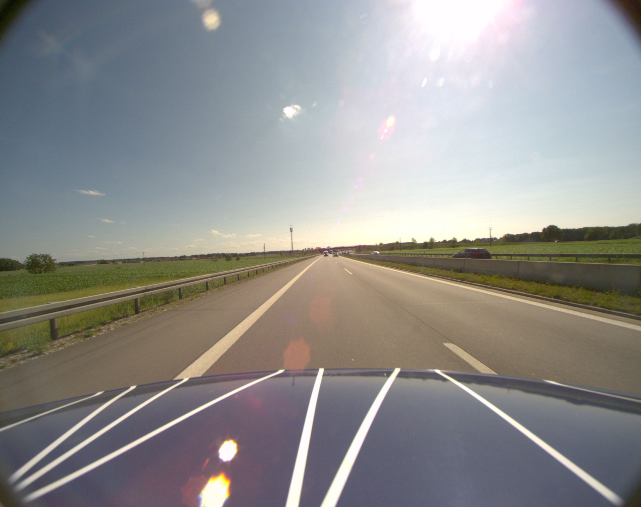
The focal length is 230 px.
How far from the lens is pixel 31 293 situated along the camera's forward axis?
1229 inches

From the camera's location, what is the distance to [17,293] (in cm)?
3123

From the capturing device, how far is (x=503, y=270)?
32.6 ft

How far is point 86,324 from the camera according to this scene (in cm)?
1304

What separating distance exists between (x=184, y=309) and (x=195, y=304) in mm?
825

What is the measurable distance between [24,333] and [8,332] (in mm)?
177

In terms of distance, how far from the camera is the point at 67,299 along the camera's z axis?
2596cm

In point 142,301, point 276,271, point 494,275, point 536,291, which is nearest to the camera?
point 142,301

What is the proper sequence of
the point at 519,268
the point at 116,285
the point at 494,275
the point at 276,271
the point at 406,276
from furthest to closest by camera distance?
the point at 116,285 > the point at 276,271 > the point at 406,276 > the point at 494,275 > the point at 519,268

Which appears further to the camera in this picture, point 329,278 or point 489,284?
point 329,278

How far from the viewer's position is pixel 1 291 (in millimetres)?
33815

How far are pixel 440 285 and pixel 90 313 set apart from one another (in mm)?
11826

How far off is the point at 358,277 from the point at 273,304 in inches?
312

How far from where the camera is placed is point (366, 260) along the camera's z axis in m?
36.8

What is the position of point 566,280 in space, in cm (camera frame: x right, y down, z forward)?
(798, 79, 735)

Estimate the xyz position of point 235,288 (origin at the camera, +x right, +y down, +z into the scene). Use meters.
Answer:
(-4.51, 1.66, 11.70)

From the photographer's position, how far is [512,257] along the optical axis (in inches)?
709

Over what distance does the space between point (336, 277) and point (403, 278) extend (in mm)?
4056

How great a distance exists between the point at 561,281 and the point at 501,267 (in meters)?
2.59

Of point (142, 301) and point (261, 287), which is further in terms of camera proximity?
point (261, 287)

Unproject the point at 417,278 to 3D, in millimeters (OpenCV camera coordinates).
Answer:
(5554, 1309, 13105)

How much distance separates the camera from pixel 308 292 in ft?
31.9

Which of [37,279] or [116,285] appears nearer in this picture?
[116,285]
